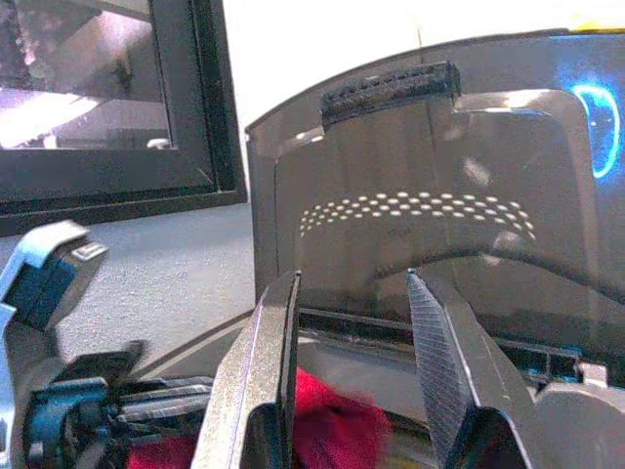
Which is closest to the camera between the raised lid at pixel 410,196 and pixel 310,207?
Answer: the raised lid at pixel 410,196
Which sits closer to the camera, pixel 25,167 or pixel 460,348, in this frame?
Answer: pixel 460,348
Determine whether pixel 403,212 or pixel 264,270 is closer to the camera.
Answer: pixel 403,212
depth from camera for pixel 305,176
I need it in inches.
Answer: 19.6 inches
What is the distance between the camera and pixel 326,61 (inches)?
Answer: 25.1 inches
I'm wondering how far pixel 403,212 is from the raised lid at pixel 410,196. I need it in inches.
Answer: 0.7 inches
